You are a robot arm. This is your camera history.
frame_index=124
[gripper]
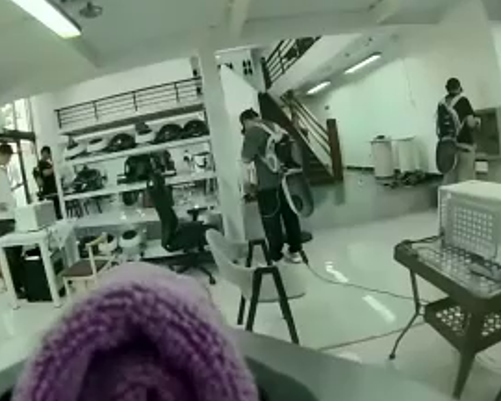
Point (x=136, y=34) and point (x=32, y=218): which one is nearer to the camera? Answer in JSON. {"result": "point (x=32, y=218)"}
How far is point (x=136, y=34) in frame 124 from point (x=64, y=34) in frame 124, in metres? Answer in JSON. {"result_m": 1.38}
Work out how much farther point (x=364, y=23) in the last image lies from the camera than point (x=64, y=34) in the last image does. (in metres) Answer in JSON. {"result_m": 2.06}
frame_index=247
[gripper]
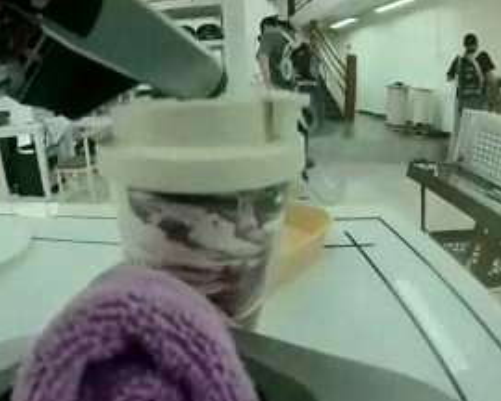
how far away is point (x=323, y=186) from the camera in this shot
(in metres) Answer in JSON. {"result_m": 3.20}
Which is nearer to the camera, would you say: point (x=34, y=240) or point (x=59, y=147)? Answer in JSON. {"result": "point (x=34, y=240)"}
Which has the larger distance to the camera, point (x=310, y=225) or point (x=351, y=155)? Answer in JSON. {"result": "point (x=351, y=155)"}
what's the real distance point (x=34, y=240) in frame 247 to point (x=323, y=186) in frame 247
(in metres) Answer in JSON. {"result_m": 3.08}
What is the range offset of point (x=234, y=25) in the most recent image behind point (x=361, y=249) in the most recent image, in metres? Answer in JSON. {"result_m": 2.67}
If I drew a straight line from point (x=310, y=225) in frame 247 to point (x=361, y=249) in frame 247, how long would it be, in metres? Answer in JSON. {"result_m": 0.09}
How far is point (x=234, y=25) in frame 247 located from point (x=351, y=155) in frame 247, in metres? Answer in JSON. {"result_m": 2.51}
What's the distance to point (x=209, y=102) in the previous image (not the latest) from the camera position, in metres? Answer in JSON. {"result_m": 3.52}
